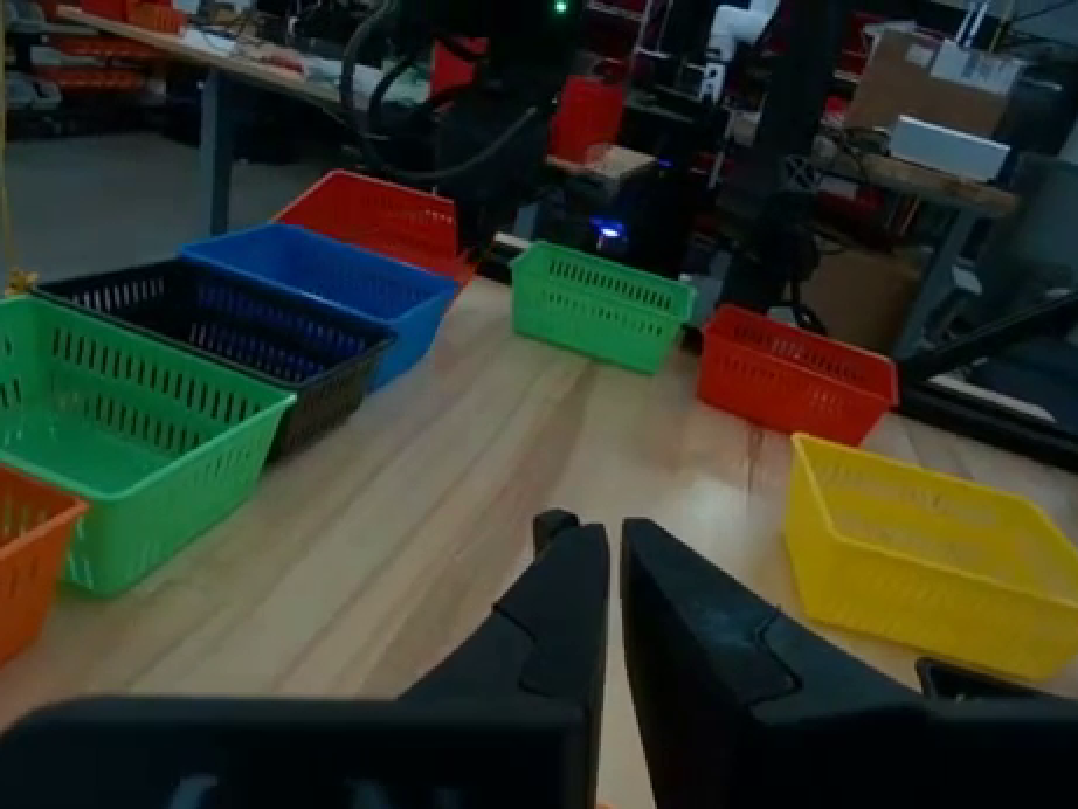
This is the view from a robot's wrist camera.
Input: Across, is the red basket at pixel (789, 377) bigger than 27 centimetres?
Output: No
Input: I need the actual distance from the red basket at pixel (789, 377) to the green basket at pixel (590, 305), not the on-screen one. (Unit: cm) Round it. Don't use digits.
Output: Seventeen centimetres
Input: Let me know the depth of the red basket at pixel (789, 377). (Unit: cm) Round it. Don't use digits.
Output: Sixty centimetres
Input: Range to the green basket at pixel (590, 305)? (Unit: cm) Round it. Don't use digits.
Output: Sixty-four centimetres
